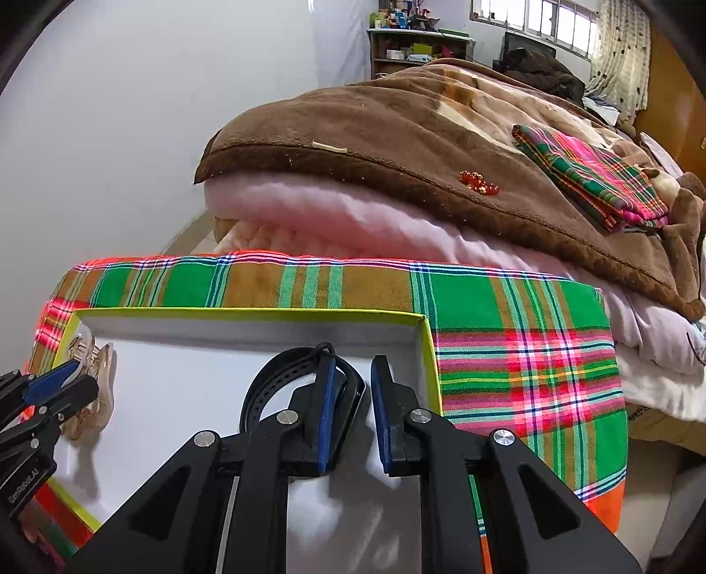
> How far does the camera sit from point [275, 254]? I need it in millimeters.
189 millimeters
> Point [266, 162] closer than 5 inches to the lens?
no
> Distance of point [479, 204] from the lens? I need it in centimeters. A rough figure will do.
25 centimeters
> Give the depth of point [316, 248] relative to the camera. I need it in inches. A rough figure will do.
12 inches
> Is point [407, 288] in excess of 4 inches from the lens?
yes
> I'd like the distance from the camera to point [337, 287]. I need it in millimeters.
169 millimeters
